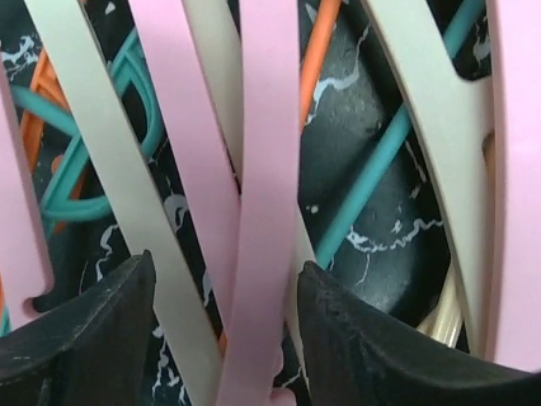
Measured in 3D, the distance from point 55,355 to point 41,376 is 1.0 cm.
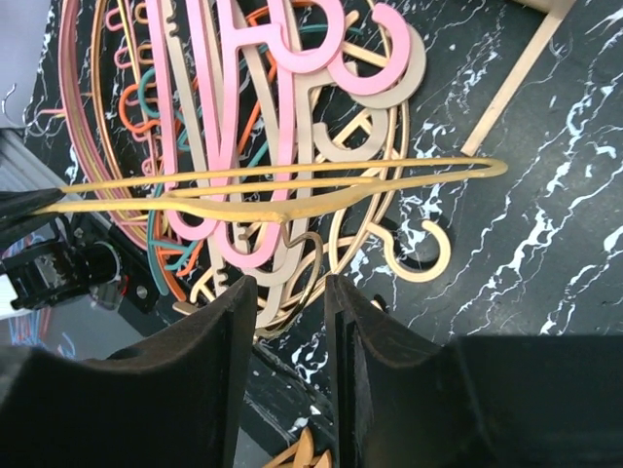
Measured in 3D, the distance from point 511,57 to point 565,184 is 12.5 cm.
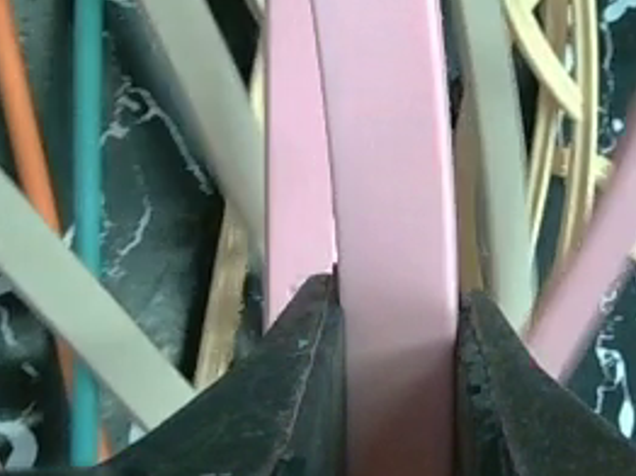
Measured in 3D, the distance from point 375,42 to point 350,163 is 1.5 cm.
